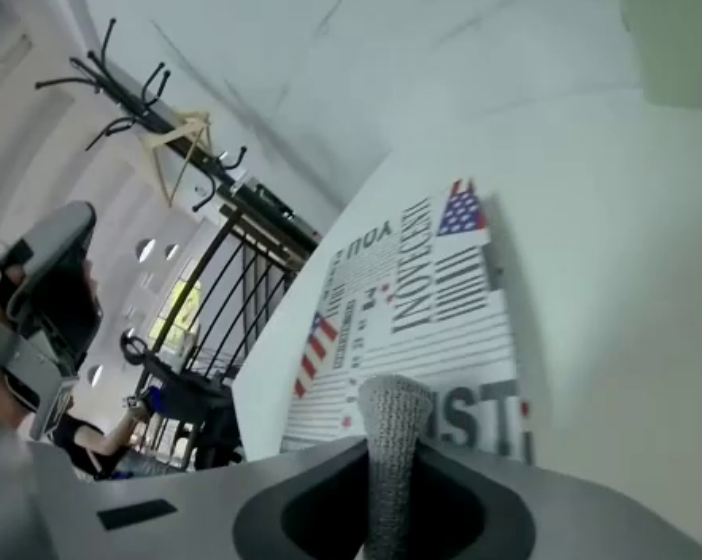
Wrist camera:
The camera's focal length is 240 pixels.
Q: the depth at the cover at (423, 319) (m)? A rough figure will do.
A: Estimated at 0.13 metres.
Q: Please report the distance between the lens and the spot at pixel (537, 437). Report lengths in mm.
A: Approximately 75 millimetres.
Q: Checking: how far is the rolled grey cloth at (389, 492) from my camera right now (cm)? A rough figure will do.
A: Looks like 7 centimetres.
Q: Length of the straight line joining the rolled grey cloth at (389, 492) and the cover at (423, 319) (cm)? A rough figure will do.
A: roughly 9 centimetres
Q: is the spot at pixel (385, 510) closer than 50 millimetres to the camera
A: Nope.
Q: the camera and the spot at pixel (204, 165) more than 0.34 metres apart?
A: Yep.
